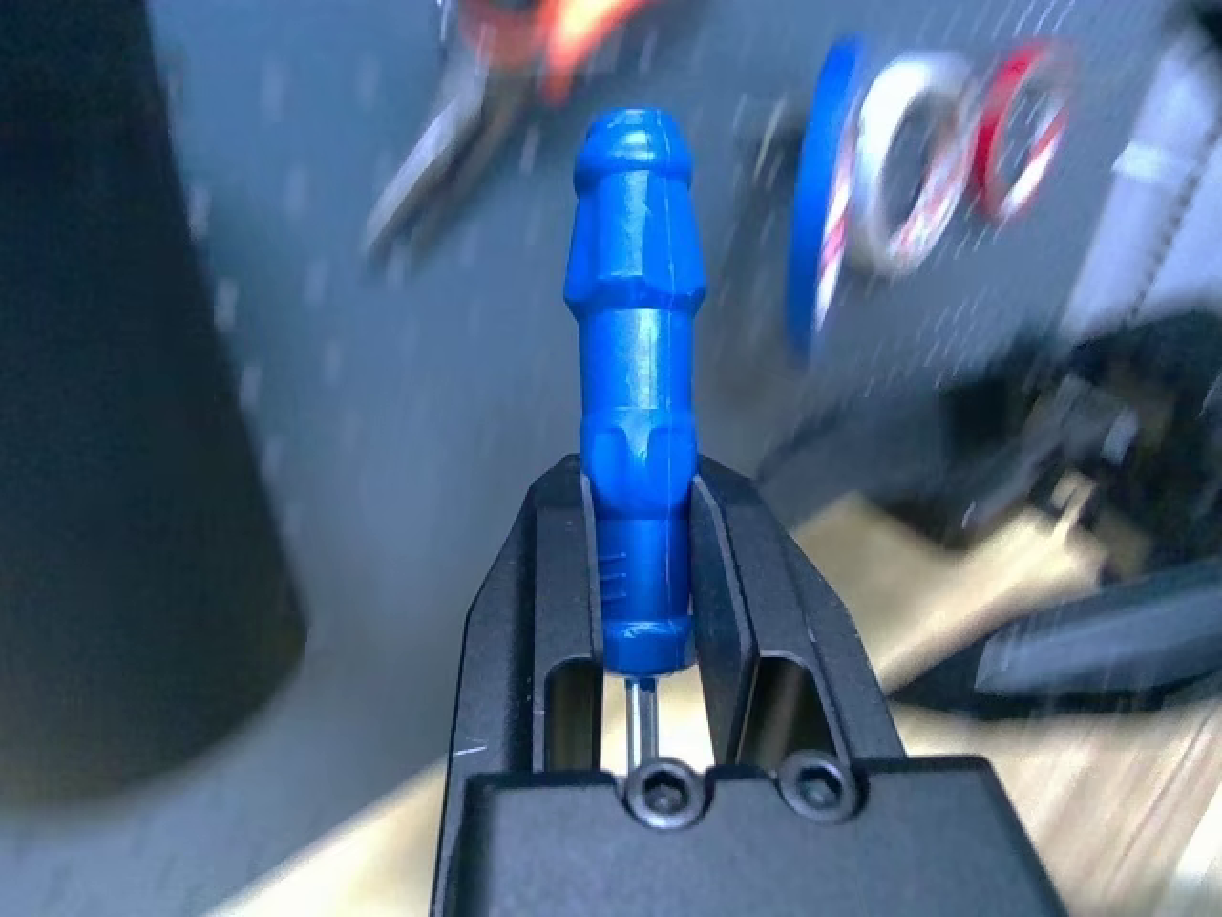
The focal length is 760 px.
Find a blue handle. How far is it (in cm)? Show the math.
Position in the image: (634, 365)
Edges: (634, 109), (634, 677)
Size in pixels = 677 - 109 = 568 px
True size ~ 9.0 cm
Depth = focal length * true size / size in pixels = 760 * 9.0 / 568 = 12.0 cm
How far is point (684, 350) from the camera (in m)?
0.120
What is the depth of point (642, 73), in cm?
24.9
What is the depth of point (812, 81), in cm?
30.9
